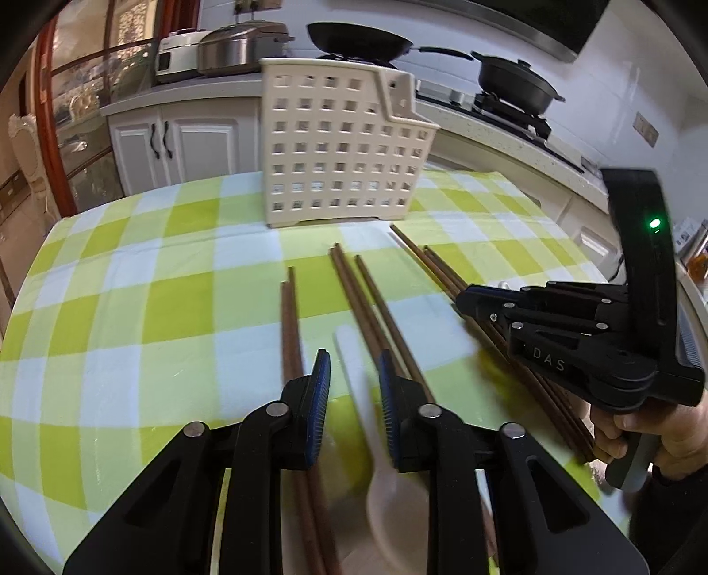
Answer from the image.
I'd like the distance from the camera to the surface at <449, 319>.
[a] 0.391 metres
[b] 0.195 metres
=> [b] 0.195 metres
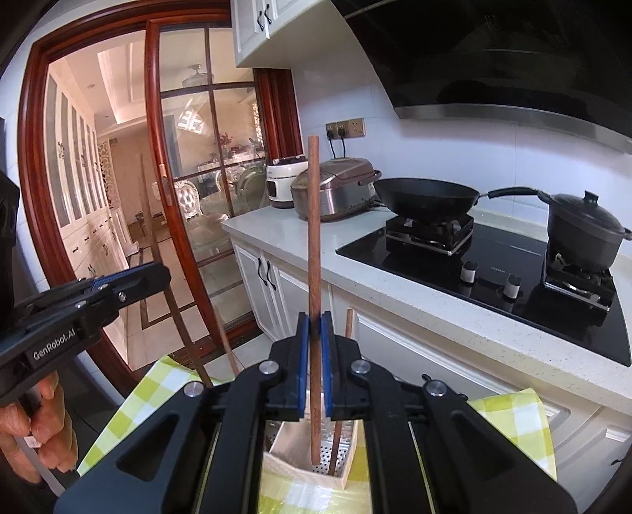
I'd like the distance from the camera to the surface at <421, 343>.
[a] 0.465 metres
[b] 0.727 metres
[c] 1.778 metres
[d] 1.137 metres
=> [a] 0.465 metres
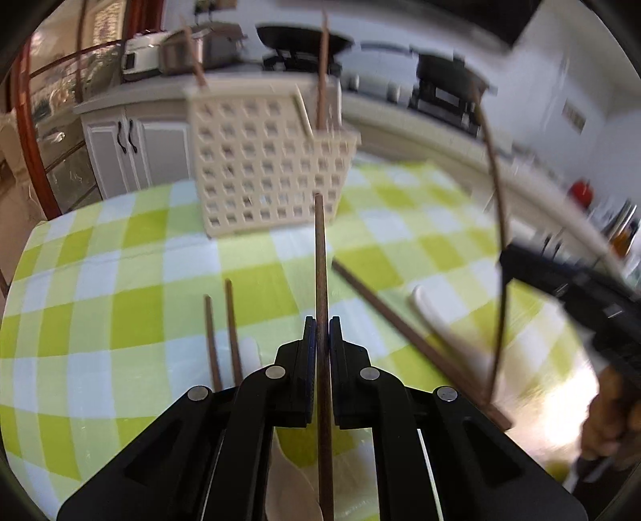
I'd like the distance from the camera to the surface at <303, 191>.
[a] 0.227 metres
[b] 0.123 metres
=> [a] 0.227 metres
